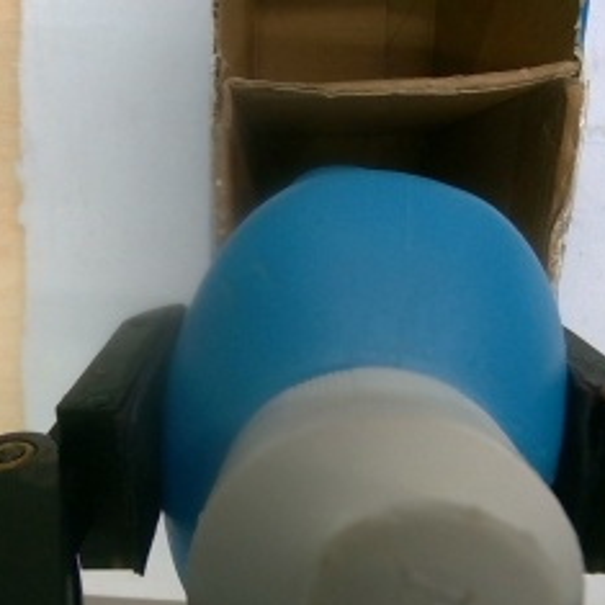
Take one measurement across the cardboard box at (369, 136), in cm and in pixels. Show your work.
Real size ≈ 9.8 cm
Edge pixels: (214, 136), (577, 136)
Apparent size = 577 - 214 = 363 px
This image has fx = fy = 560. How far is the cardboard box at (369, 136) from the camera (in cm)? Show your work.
Depth = focal length · real size / apparent size = 560 · 9.8 / 363 = 15.1 cm
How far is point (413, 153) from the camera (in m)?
0.305
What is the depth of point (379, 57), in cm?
29.4
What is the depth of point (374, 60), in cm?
29.4
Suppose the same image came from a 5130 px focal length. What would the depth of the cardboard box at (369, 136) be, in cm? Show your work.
Depth = focal length · real size / apparent size = 5130 · 9.8 / 363 = 138.5 cm
